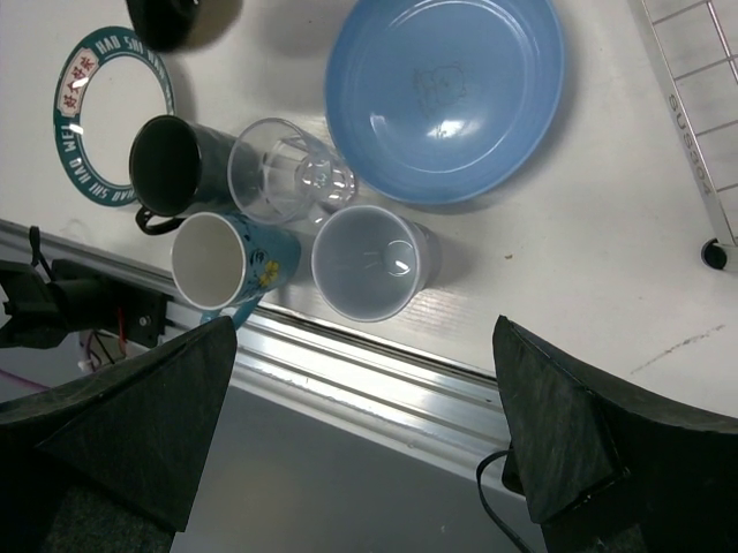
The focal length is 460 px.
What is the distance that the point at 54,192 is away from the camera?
60.1cm

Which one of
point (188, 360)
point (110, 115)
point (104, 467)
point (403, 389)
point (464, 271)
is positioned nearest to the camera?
point (104, 467)

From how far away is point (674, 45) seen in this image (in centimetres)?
32.1

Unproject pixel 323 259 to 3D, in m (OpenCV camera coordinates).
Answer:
(-0.042, -0.011, 0.346)

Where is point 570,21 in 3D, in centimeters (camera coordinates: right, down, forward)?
(14.7, -19.5, 34.5)

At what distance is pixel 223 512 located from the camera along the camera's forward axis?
0.527 m

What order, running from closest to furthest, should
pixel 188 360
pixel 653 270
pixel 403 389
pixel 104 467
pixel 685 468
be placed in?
pixel 685 468
pixel 104 467
pixel 188 360
pixel 653 270
pixel 403 389

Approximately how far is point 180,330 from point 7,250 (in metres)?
0.339

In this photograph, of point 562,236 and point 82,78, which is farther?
point 82,78

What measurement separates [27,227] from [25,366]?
206 millimetres

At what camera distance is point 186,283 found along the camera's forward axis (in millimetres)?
390

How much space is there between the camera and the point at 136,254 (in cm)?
54.9

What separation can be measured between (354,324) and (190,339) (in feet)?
1.070

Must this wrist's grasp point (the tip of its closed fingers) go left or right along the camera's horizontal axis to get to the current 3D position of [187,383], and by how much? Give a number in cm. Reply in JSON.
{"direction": "left", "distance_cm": 4.3}

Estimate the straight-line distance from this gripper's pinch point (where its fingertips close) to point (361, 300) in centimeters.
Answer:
20.1

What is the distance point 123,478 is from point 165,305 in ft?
1.620

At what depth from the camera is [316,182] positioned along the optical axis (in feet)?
1.350

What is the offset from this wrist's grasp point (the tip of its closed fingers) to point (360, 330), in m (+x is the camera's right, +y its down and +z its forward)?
(-0.012, 0.035, 0.291)

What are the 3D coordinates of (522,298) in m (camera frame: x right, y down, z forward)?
(0.121, 0.020, 0.379)

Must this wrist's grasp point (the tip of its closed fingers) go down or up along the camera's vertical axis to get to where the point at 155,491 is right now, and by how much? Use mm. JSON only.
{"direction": "down", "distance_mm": 29}

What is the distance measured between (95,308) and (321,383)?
29.6 centimetres

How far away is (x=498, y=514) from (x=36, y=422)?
41.6 cm

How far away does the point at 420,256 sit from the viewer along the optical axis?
315 mm

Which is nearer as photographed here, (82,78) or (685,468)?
(685,468)

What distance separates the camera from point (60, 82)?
0.545m

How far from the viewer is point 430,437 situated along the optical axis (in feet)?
1.373
